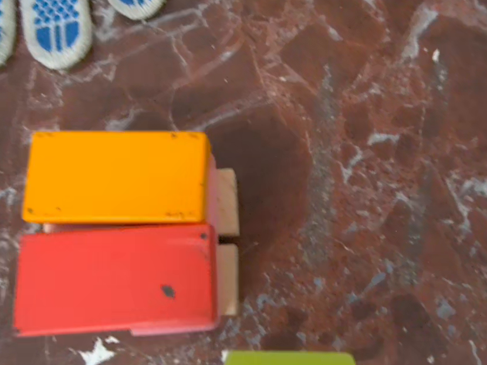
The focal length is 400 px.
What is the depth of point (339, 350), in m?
0.164
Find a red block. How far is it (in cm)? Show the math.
Position in the image: (108, 278)
Endpoints: (16, 285), (215, 277)
Apparent size = √((215 - 16)² + (285 - 277)²) = 199 px
Real size ≈ 6.1 cm
Distance = focal length × real size / apparent size = 400 × 6.1 / 199 = 12.3 cm
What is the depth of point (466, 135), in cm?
18.6
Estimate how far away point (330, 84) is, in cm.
18.9
